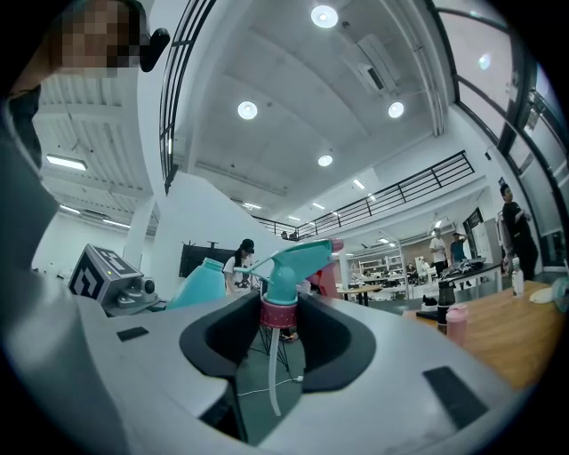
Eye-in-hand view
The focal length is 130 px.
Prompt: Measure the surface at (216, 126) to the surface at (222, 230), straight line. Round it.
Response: 3.42 m.

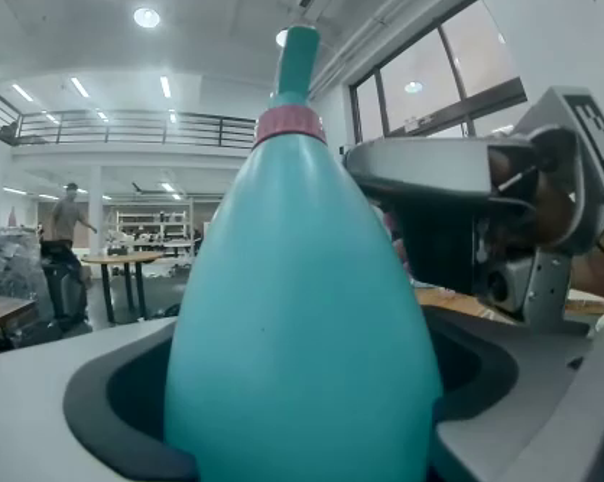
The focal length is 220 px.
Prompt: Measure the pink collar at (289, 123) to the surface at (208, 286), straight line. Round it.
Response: 0.08 m.

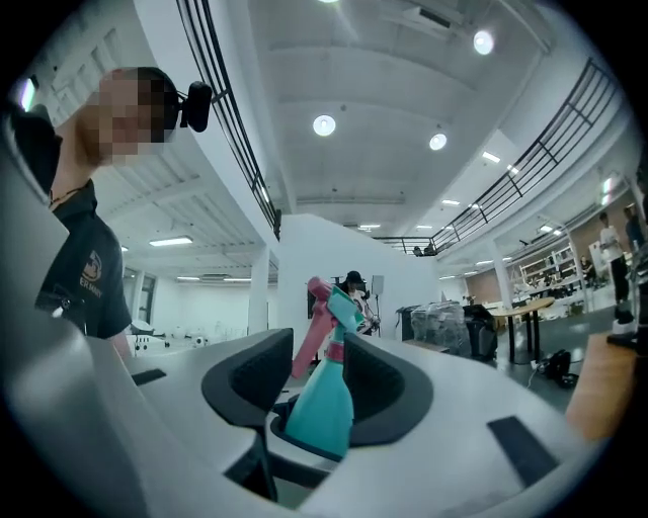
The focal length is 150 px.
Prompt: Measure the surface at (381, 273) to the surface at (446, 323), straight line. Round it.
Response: 1.85 m.

